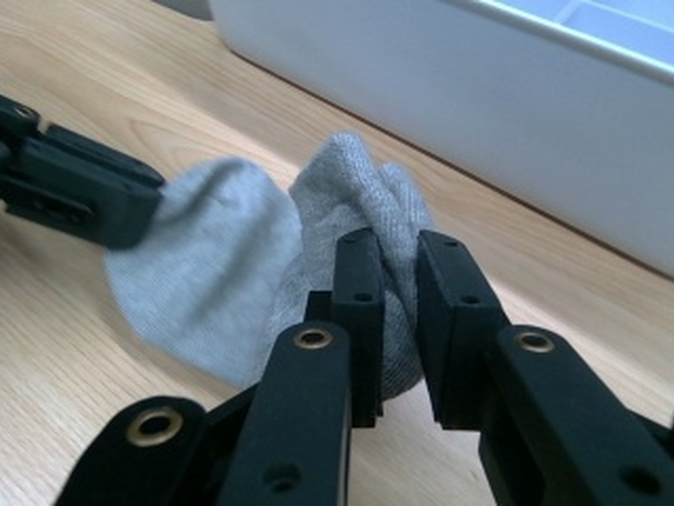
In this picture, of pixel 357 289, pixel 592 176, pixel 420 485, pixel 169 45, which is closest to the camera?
pixel 357 289

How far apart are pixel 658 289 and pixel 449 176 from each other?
0.319ft

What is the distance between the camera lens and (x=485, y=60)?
16.1 centimetres

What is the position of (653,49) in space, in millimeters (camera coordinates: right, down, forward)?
(135, -87, 187)

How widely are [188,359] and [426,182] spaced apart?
0.409 ft

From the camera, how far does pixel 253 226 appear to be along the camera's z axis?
0.539 feet

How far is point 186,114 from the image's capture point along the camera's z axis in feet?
0.762

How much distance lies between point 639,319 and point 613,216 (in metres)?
0.040

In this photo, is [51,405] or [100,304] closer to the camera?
[51,405]

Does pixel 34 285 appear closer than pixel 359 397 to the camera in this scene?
No

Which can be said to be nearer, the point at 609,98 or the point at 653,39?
the point at 609,98

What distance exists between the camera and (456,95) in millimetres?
181

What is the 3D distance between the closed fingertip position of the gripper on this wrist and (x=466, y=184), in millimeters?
112

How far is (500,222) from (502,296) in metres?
0.037

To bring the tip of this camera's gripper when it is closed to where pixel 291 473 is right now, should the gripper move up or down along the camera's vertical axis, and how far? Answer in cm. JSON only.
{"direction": "down", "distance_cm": 1.6}

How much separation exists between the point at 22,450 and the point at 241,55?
0.213m

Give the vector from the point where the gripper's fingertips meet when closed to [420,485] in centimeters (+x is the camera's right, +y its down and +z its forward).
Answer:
(1.1, 6.3, 2.3)

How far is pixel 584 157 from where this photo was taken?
0.530 ft

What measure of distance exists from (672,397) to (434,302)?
4.96 inches

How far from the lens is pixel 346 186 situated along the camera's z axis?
0.100 m

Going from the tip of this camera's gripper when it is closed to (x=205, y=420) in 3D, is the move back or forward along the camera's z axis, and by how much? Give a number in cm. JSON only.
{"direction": "back", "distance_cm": 5.2}

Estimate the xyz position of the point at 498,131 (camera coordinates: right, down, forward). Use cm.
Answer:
(6.4, -4.8, 17.9)

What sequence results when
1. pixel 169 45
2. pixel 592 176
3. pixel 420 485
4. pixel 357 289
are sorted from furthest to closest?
1. pixel 169 45
2. pixel 592 176
3. pixel 420 485
4. pixel 357 289

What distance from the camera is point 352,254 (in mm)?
91

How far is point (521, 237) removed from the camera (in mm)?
190

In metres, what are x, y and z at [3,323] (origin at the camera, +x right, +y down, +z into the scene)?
(-0.117, 0.025, 0.165)

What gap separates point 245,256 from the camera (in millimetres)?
162
